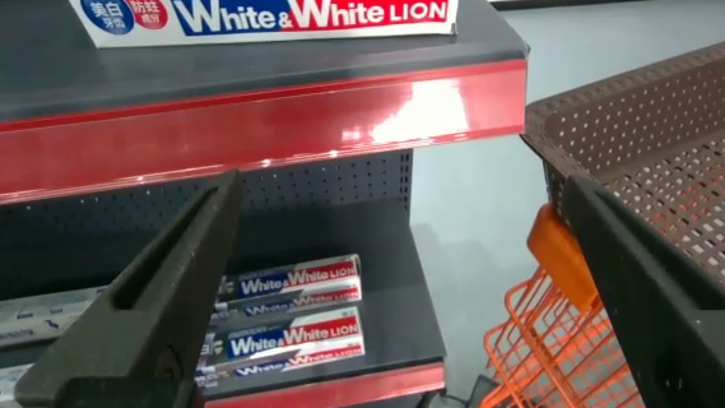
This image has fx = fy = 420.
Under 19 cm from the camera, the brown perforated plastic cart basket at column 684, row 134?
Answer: No
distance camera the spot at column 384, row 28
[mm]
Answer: 245 mm
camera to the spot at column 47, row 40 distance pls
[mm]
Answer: 262 mm
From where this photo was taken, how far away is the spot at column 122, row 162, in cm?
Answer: 22 cm
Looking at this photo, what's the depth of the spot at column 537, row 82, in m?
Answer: 1.74 m
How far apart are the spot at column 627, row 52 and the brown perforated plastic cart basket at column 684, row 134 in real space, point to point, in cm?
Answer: 184 cm
